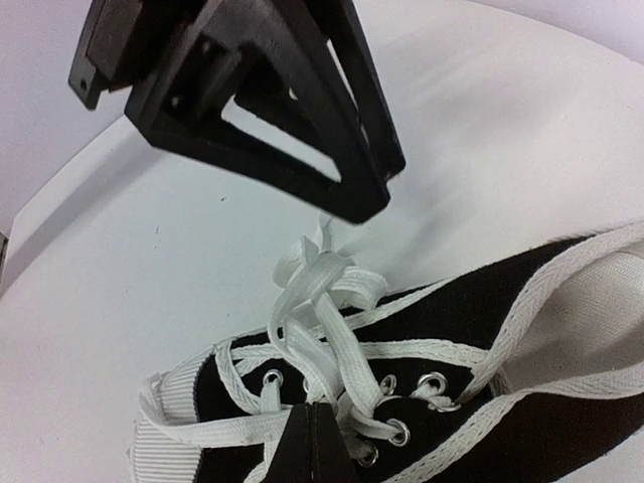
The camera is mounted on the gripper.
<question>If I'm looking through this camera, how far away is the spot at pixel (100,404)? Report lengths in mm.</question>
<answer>182 millimetres.</answer>
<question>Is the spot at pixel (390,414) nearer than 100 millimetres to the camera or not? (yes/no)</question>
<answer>Yes.</answer>
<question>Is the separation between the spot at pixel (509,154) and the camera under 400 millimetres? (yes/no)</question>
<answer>Yes.</answer>
